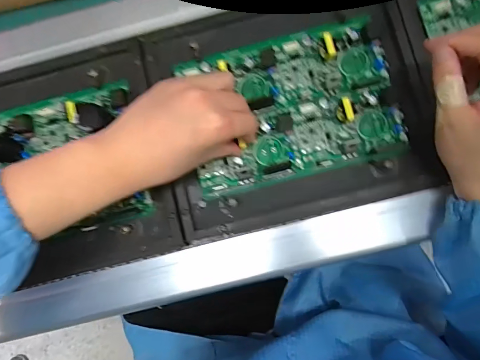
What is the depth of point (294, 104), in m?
0.331
